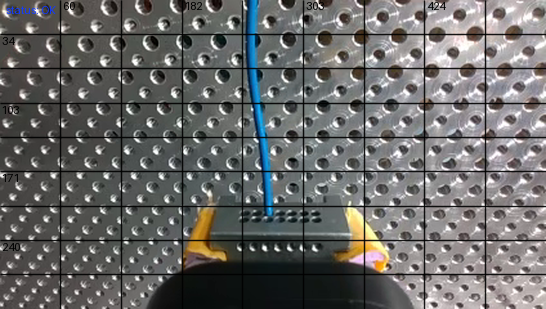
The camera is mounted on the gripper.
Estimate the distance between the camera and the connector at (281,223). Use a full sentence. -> Seen from the camera, the connector at (281,223) lies at a depth of 11.1 centimetres.
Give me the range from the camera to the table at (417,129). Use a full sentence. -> The distance from the camera to the table at (417,129) comes out to 24.0 centimetres.
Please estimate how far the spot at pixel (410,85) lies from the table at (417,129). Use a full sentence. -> The distance from the spot at pixel (410,85) to the table at (417,129) is 2.9 centimetres.
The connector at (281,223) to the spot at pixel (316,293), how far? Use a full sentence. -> The connector at (281,223) and the spot at pixel (316,293) are 3.7 centimetres apart.
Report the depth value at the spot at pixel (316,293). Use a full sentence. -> As far as I can tell, the spot at pixel (316,293) is 7.5 centimetres from the camera.
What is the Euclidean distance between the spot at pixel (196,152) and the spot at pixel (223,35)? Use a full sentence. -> The Euclidean distance from the spot at pixel (196,152) to the spot at pixel (223,35) measures 7.9 centimetres.
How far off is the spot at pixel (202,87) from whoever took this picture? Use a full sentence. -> The distance from the camera to the spot at pixel (202,87) comes out to 23.7 centimetres.
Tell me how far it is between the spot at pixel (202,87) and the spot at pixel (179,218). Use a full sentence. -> The estimated distance from the spot at pixel (179,218) to the spot at pixel (202,87) is 10.6 centimetres.
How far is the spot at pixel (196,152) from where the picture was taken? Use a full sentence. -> Measured from the camera, the spot at pixel (196,152) is 26.0 centimetres away.
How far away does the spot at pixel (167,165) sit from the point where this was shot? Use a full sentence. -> Along the camera's viewing axis, the spot at pixel (167,165) is 26.7 centimetres out.
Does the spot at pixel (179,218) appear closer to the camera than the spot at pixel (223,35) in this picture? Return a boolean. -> False
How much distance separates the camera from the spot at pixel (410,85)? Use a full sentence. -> The distance from the camera to the spot at pixel (410,85) is 22.9 centimetres.
